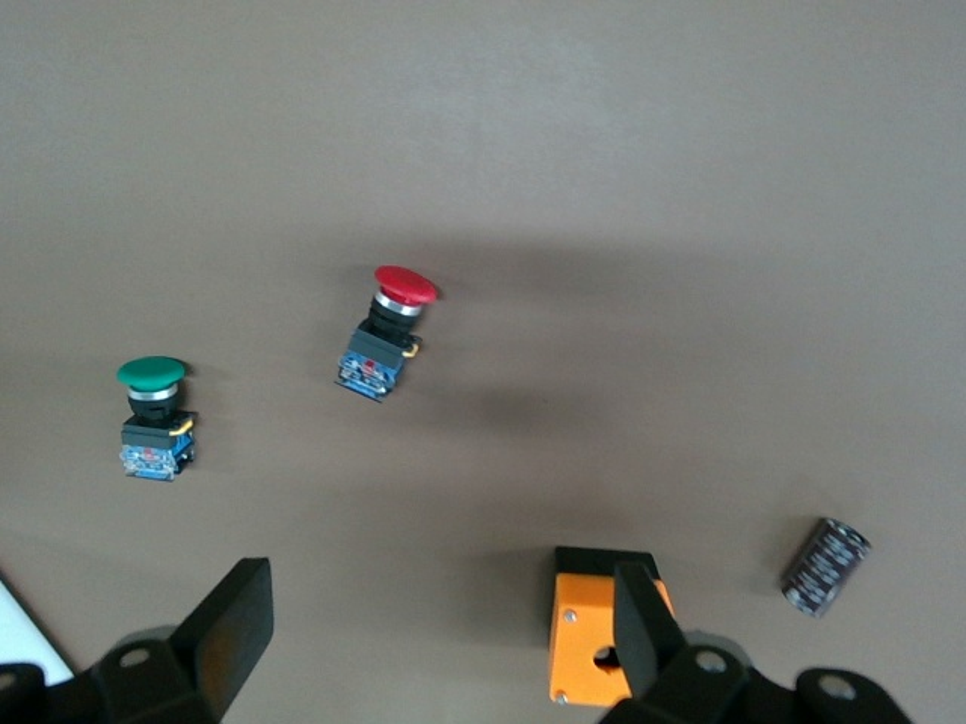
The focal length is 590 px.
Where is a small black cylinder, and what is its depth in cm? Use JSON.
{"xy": [826, 566], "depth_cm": 38.6}
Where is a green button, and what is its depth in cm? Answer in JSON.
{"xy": [154, 415], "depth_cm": 37.6}
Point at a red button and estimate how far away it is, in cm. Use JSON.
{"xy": [390, 332], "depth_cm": 35.4}
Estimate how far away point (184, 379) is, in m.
0.397
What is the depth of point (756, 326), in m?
0.363
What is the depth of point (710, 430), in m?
0.386
